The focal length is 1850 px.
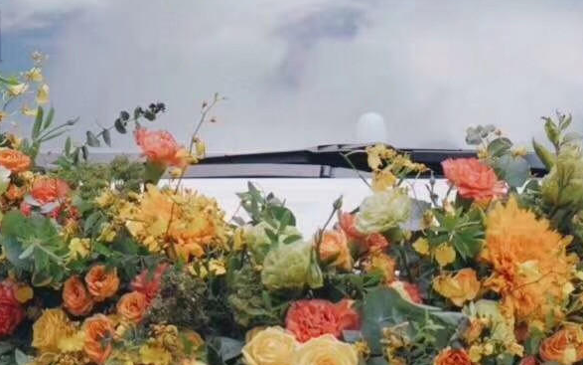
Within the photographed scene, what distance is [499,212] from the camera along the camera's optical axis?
2.50 meters

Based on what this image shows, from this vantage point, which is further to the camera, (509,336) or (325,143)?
(325,143)

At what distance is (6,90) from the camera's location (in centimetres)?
277

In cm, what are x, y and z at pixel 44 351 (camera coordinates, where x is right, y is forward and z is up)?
(-32, 237, -22)

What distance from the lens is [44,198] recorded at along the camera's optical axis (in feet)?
8.47

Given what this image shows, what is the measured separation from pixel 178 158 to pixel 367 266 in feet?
1.14

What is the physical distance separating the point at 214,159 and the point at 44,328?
2.50 feet

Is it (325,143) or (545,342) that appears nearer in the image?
(545,342)

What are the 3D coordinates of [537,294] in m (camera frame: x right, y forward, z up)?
(0.32, 2.39, -0.15)

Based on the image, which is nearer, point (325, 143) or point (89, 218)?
point (89, 218)

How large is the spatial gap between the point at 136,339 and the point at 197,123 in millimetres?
869

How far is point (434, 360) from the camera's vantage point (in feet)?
7.48

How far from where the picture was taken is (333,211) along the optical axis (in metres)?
2.68

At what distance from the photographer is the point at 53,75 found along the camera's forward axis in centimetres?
327

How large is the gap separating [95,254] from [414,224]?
43 centimetres

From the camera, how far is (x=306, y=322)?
90.7 inches

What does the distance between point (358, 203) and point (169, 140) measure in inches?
15.9

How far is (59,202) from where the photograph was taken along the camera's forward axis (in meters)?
2.57

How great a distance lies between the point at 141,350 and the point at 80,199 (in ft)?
1.03

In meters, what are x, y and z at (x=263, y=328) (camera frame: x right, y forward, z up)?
(-0.04, 2.33, -0.18)

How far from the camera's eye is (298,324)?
90.7 inches
